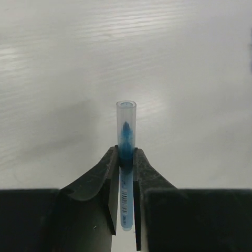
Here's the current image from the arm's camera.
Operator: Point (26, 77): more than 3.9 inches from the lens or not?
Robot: Yes
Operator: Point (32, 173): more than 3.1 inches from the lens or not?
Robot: Yes
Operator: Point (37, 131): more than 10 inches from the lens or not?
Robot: No
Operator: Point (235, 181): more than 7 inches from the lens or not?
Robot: Yes
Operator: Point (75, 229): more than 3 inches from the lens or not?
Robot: No
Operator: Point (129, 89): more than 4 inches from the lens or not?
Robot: Yes
